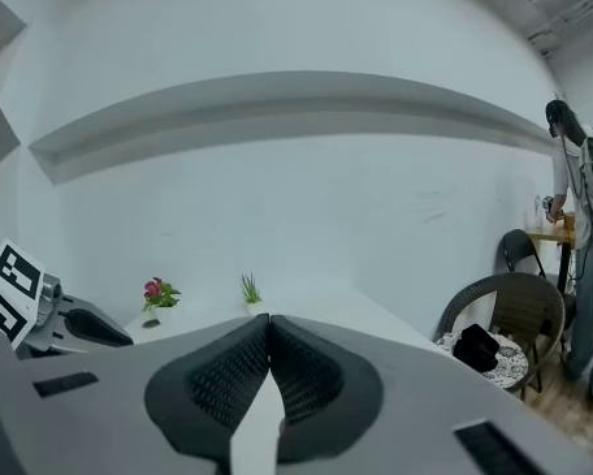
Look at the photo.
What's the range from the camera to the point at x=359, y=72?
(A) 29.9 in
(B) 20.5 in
(B) 20.5 in

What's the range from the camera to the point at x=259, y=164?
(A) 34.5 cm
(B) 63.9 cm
(B) 63.9 cm

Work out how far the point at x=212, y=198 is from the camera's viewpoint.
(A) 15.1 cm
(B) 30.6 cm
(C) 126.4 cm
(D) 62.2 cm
(D) 62.2 cm

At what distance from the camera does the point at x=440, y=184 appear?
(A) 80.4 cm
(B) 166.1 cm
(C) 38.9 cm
(A) 80.4 cm

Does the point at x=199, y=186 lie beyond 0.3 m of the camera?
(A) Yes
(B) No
(A) Yes

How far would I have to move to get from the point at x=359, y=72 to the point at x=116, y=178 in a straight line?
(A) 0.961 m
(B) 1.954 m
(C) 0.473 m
(A) 0.961 m

